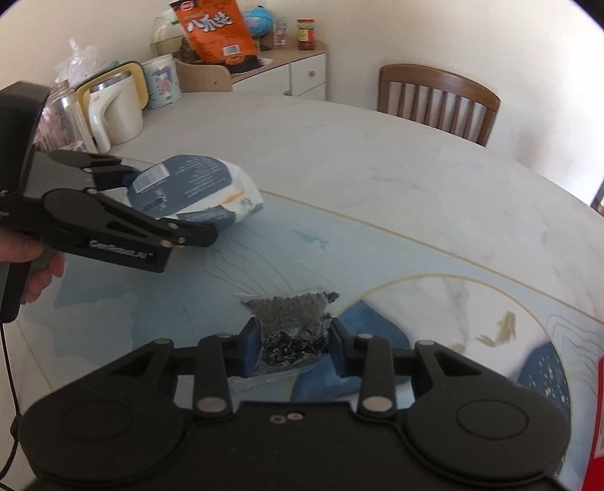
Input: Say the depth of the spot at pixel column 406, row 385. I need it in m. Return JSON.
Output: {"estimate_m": 0.157}
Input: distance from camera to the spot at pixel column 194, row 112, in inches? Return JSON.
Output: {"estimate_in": 19.7}
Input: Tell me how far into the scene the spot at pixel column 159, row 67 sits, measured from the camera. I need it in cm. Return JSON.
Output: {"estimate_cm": 48.9}
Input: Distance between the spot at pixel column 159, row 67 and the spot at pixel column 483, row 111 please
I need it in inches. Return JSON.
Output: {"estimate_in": 40.8}
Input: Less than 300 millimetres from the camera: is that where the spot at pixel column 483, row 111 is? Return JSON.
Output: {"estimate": false}
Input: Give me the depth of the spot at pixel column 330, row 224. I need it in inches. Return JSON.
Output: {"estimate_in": 10.5}
